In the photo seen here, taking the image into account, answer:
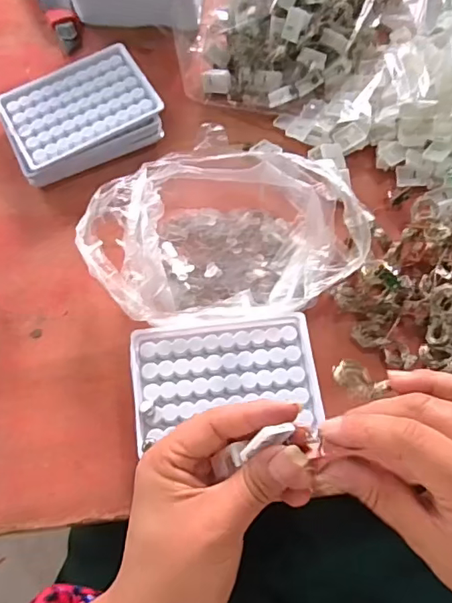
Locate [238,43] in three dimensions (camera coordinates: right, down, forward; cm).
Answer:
(1.2, -24.9, 51.5)

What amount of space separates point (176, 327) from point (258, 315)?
2.47 inches

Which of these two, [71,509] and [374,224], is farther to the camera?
[374,224]

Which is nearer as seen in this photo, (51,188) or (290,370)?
(290,370)

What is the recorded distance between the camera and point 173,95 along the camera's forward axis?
0.53m

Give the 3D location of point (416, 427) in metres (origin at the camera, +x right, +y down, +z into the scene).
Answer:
(0.084, 0.055, 0.230)

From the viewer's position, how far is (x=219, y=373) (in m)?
0.38

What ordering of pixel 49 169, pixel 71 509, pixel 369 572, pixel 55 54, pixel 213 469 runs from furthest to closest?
pixel 55 54, pixel 49 169, pixel 369 572, pixel 71 509, pixel 213 469

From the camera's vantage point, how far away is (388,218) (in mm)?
470

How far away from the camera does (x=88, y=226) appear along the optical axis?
0.42 metres

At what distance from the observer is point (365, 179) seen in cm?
49.3

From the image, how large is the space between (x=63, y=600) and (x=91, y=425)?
134 millimetres

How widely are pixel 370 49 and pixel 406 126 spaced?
85 mm

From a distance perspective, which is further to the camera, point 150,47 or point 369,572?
point 150,47

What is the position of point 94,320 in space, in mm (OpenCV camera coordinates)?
(-109, 16, 436)

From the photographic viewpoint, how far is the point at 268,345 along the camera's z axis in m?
0.39

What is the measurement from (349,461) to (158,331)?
0.602 ft

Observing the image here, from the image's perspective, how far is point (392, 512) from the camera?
0.25m

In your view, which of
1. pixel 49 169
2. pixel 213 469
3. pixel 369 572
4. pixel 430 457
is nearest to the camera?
pixel 430 457

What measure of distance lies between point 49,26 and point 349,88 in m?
0.32

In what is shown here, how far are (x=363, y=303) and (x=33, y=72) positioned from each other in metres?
0.40

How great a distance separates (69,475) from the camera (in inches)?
14.92

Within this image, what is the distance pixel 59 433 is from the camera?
39.3 centimetres
